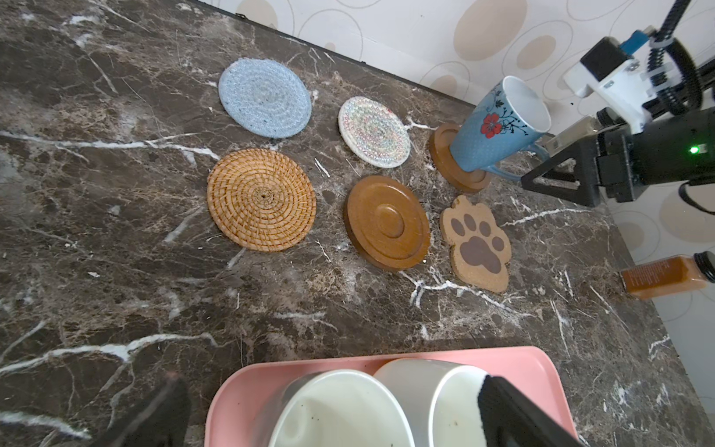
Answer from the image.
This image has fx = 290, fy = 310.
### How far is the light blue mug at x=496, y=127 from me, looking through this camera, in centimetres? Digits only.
37.7

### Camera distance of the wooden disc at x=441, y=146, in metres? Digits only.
0.446

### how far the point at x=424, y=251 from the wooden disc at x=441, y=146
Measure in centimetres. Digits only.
17.4

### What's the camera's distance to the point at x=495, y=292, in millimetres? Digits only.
391

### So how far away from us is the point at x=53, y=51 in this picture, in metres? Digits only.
0.248

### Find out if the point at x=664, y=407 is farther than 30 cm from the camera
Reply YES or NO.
YES.

